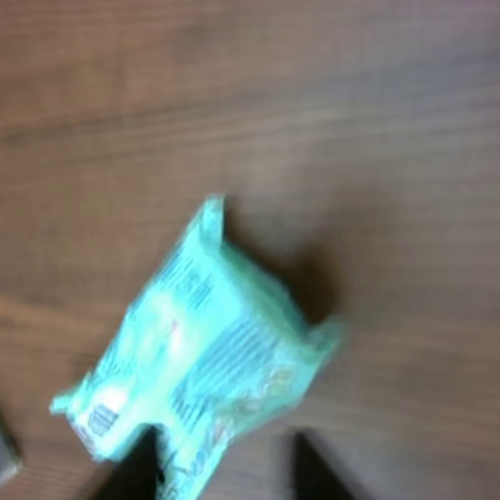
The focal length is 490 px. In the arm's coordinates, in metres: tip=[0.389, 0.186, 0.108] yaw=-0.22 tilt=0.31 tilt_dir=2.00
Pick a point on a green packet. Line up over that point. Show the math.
Green packet: at (215, 355)
Where the gripper would land: (270, 339)
Offset right in the picture: about -0.021 m
Offset up in the picture: about -0.009 m
Picture right, in the arm's axes = (cos(yaw), sin(yaw)) = (cos(-0.22), sin(-0.22)) = (0.976, -0.218)
Picture up, in the arm's axes = (-sin(yaw), cos(yaw)) = (0.218, 0.976)
Move = offset right * picture right + offset up * picture up = -0.021 * (0.976, -0.218) + (-0.009) * (0.218, 0.976) = (-0.022, -0.004) m
Target = tip + move = (0.389, 0.186) + (-0.022, -0.004) = (0.367, 0.182) m
Distance to move = sqrt((-0.022)^2 + (-0.004)^2) = 0.022 m
Lined up already (within 0.02 m)? 0.022 >= 0.02, so no
